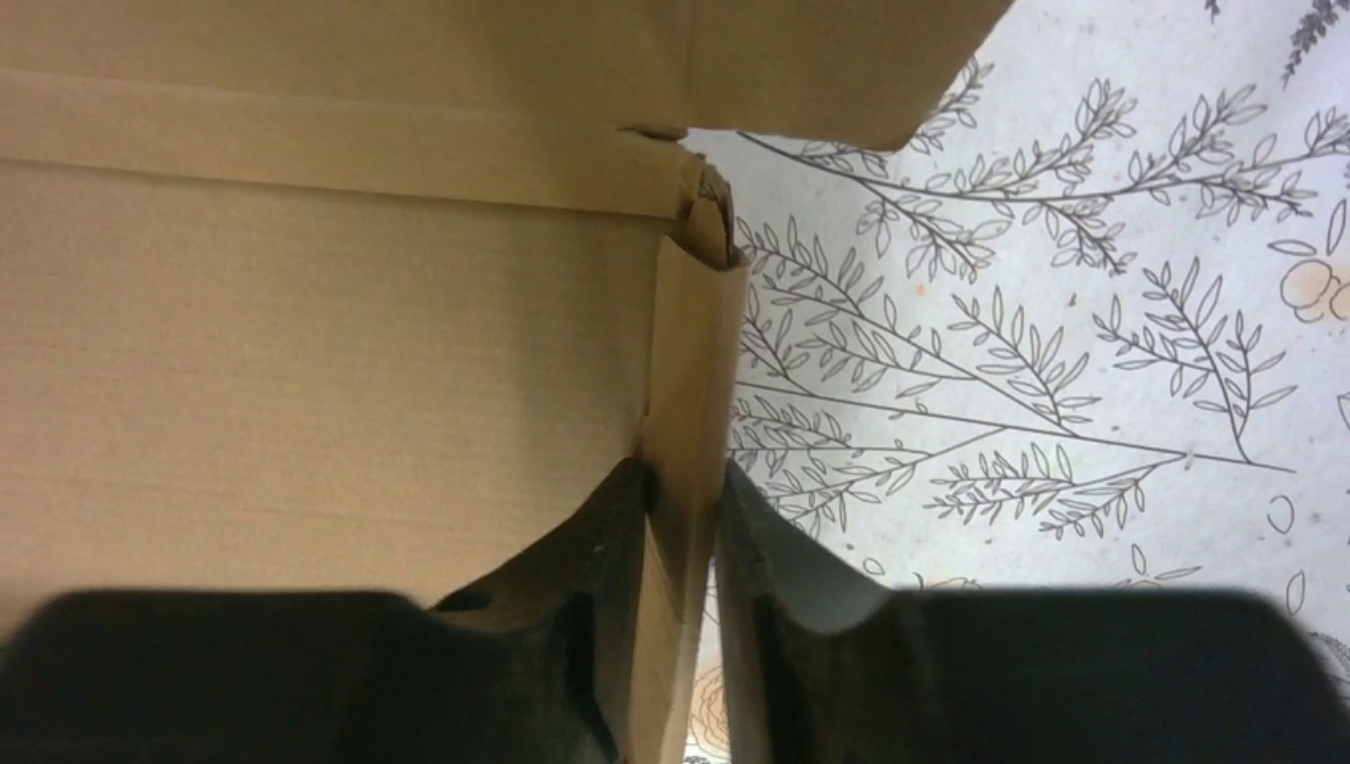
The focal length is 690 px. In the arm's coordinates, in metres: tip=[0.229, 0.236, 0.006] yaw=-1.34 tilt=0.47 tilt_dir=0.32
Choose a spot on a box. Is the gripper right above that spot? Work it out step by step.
Box: pixel (373, 274)
Going straight down, the gripper lands at: (677, 474)
Error right in the picture ≈ -0.059 m
Error up in the picture ≈ 0.044 m
Picture right, in the arm's axes = (cos(yaw), sin(yaw)) = (cos(-1.34), sin(-1.34)) = (0.229, -0.973)
Picture up, in the arm's axes = (-sin(yaw), cos(yaw)) = (0.973, 0.229)
Move = error right × picture right + error up × picture up = -0.059 × (0.229, -0.973) + 0.044 × (0.973, 0.229) = (0.029, 0.067) m
New position = tip + move = (0.229, 0.236) + (0.029, 0.067) = (0.258, 0.303) m
Distance to move = √(0.029² + 0.067²) = 0.073 m
Lined up (within 0.02 m)? 0.073 ≥ 0.02, so no
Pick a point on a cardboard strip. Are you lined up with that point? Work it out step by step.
Cardboard strip: pixel (86, 123)
Going straight down, the gripper lands at: (677, 474)
Error right in the picture ≈ -0.105 m
Error up in the picture ≈ 0.072 m
Picture right, in the arm's axes = (cos(yaw), sin(yaw)) = (cos(-1.34), sin(-1.34)) = (0.229, -0.973)
Picture up, in the arm's axes = (-sin(yaw), cos(yaw)) = (0.973, 0.229)
Move = error right × picture right + error up × picture up = -0.105 × (0.229, -0.973) + 0.072 × (0.973, 0.229) = (0.046, 0.119) m
New position = tip + move = (0.229, 0.236) + (0.046, 0.119) = (0.275, 0.355) m
Distance to move = √(0.046² + 0.119²) = 0.128 m
Lined up (within 0.02 m)? 0.128 ≥ 0.02, so no
